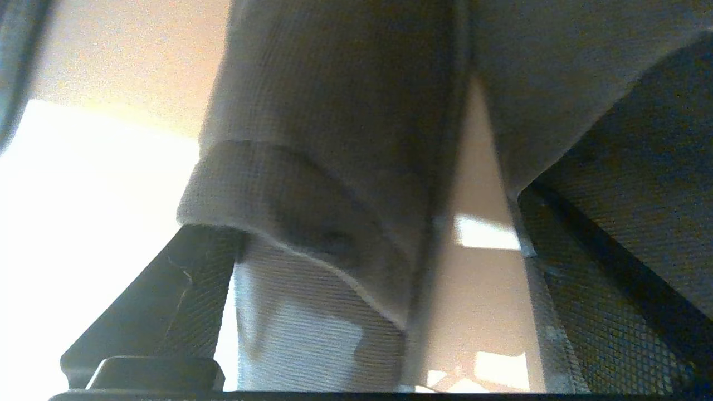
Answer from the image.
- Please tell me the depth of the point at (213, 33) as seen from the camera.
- 16.1 centimetres.
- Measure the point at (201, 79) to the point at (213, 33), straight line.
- 2.1 centimetres.
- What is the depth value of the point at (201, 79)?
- 16.4 centimetres.
